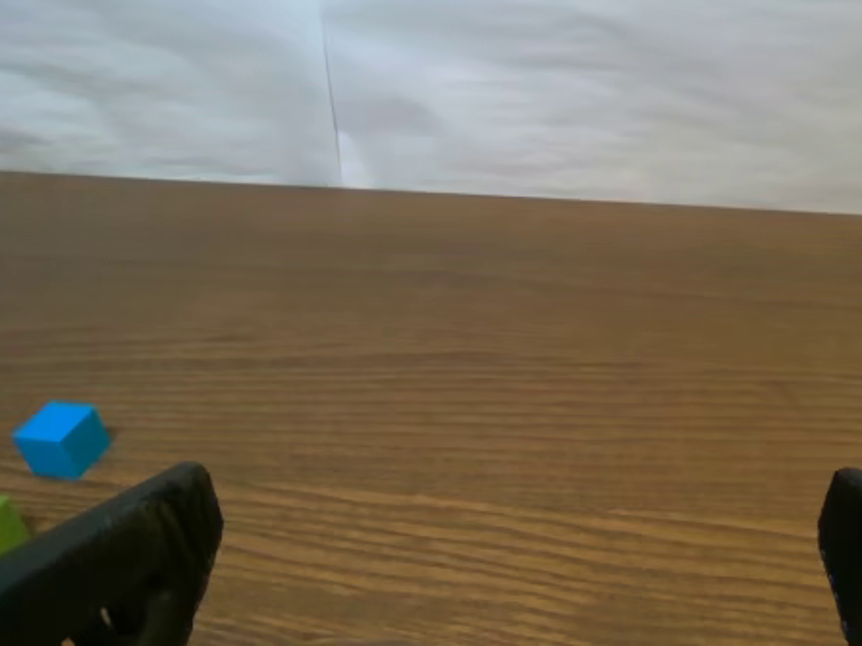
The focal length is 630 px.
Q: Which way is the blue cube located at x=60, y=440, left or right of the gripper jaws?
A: left
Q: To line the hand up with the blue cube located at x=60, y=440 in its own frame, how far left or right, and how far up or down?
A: left 22.7 cm, then down 13.0 cm
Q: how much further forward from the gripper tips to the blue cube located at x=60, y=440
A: 16.2 cm
